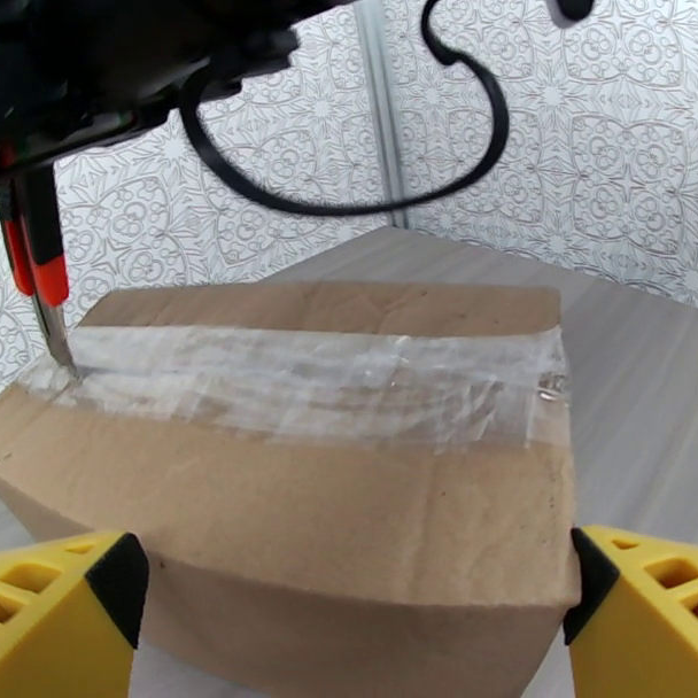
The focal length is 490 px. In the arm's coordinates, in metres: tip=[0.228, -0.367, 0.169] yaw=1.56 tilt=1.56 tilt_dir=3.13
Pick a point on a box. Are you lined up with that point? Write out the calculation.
Box: pixel (340, 551)
Spot straight below the gripper: (351, 573)
Error right in the image ≈ -0.002 m
Error up in the image ≈ 0.006 m
Image right, in the arm's axes = (cos(yaw), sin(yaw)) = (cos(1.56), sin(1.56)) = (0.011, 1.000)
Image up, in the arm's axes = (-sin(yaw), cos(yaw)) = (-1.000, 0.011)
Move = error right × image right + error up × image up = -0.002 × (0.011, 1.000) + 0.006 × (-1.000, 0.011) = (-0.006, -0.002) m
Target = tip + move = (0.228, -0.367) + (-0.006, -0.002) = (0.222, -0.369) m
Distance to move = √((-0.006)² + (-0.002)²) = 0.006 m
Lined up (within 0.02 m)? 0.006 < 0.02, so yes
